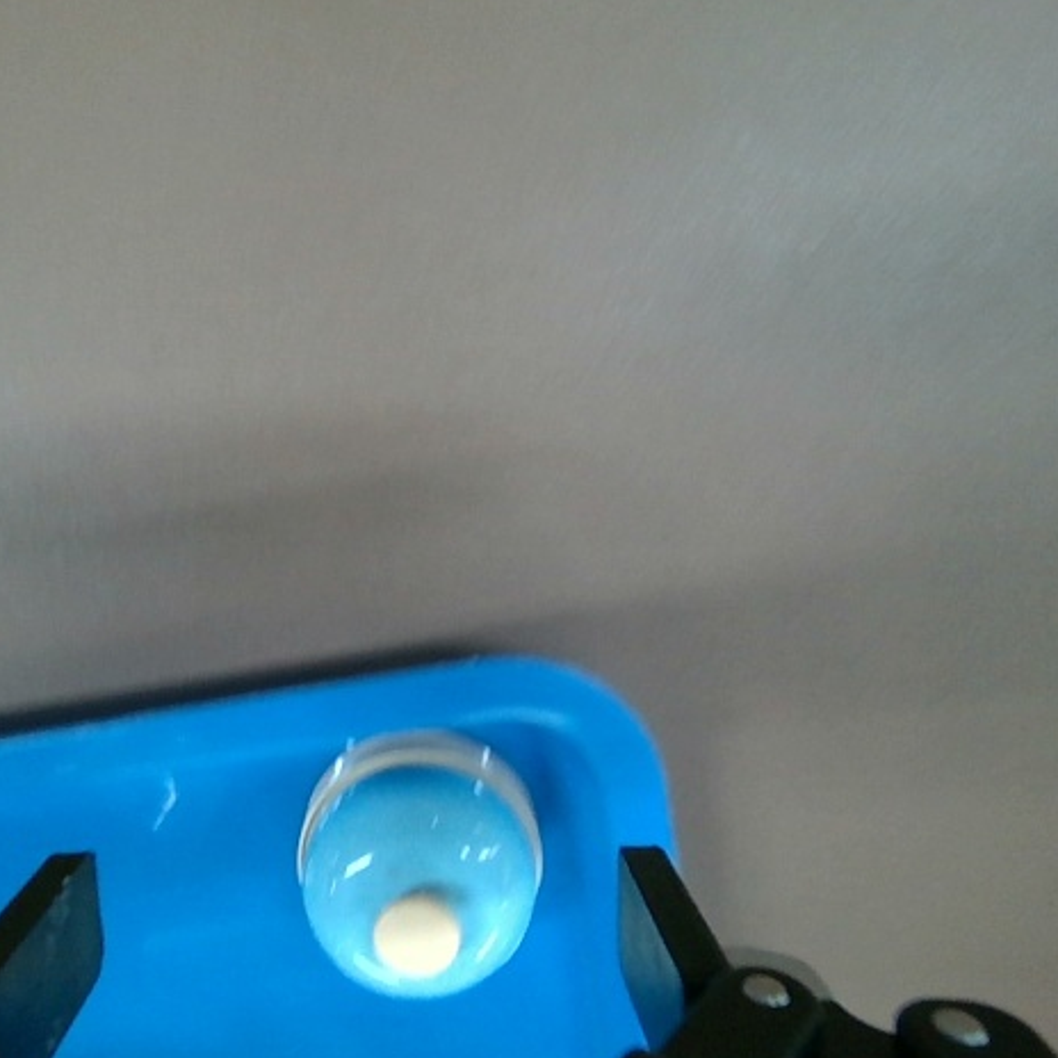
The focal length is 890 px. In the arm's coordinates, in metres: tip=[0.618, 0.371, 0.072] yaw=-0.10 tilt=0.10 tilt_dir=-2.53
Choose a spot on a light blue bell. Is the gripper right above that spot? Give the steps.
Light blue bell: pixel (418, 869)
Where the gripper would land: (388, 736)
Gap right in the picture ≈ 0.009 m
Gap up in the picture ≈ -0.021 m
Picture right, in the arm's axes = (cos(yaw), sin(yaw)) = (cos(-0.10), sin(-0.10)) = (0.995, -0.100)
Picture up, in the arm's axes = (-sin(yaw), cos(yaw)) = (0.100, 0.995)
Move = gap right · picture right + gap up · picture up = 0.009 · (0.995, -0.100) + (-0.021) · (0.100, 0.995) = (0.007, -0.022) m
New position = tip + move = (0.618, 0.371) + (0.007, -0.022) = (0.625, 0.349) m
Distance to move = √(0.007² + (-0.022)²) = 0.023 m
Lined up (within 0.02 m)? 0.023 ≥ 0.02, so no
